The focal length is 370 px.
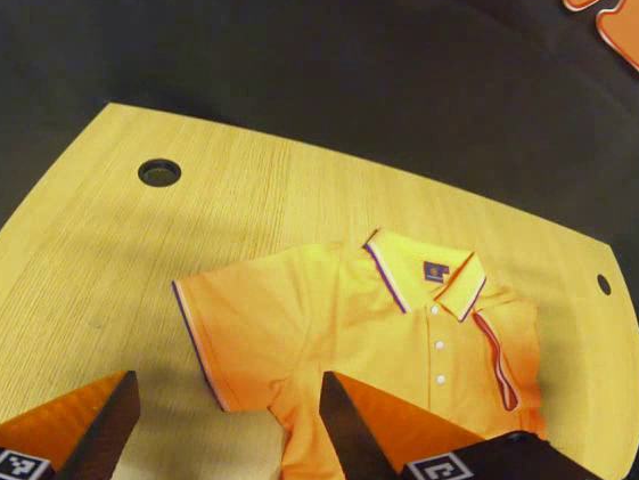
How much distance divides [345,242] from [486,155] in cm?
29.6

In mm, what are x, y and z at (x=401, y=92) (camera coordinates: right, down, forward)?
(121, -219, 450)

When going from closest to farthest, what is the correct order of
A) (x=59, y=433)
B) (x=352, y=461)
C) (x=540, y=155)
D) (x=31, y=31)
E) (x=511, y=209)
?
(x=59, y=433) < (x=352, y=461) < (x=31, y=31) < (x=540, y=155) < (x=511, y=209)

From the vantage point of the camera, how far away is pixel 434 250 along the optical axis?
1.567 ft

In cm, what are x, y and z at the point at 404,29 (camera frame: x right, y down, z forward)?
(12.1, -28.0, 36.5)

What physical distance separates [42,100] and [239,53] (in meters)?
0.334

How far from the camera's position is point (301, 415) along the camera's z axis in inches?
11.50

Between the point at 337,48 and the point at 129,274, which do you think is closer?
the point at 129,274

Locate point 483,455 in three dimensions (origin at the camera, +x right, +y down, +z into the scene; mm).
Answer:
(52, 68, 79)

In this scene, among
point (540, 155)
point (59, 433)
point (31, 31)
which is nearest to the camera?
point (59, 433)

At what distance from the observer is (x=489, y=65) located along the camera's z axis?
0.385m

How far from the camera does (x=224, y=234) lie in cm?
40.0

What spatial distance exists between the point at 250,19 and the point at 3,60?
38.3 cm

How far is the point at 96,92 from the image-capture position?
1.485 ft

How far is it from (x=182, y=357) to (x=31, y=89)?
51.0cm

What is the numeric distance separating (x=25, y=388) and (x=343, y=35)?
546 millimetres

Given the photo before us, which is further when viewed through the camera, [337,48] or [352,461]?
[337,48]

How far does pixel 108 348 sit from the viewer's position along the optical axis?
273mm

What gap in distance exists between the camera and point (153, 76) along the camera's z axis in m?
0.445

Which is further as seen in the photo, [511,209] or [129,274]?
[511,209]

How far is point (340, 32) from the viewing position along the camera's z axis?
37.9 centimetres

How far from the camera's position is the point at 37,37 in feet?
1.059

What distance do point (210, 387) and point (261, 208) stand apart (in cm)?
24.9
